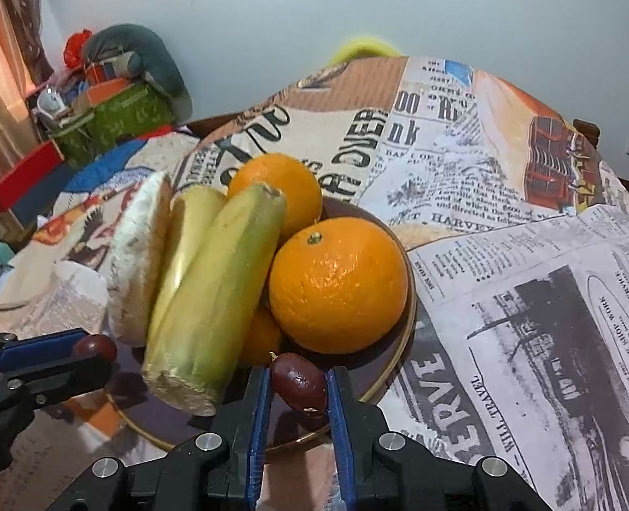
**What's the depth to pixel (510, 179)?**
0.273 m.

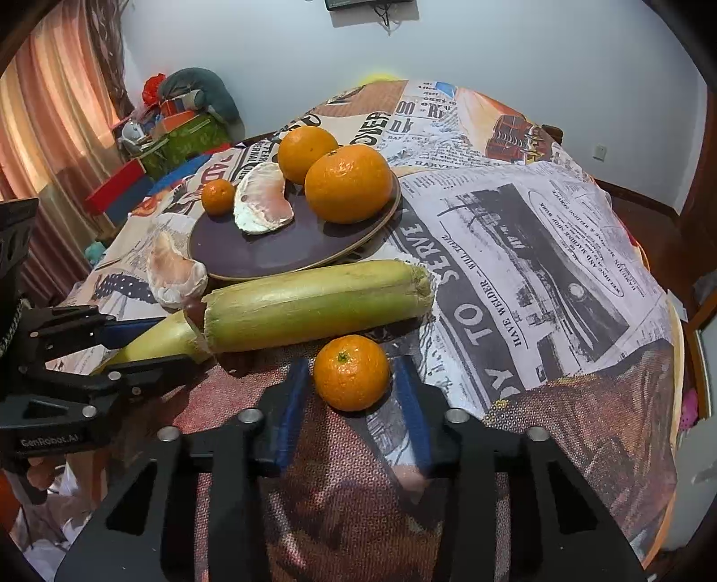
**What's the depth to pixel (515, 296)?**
0.145 m.

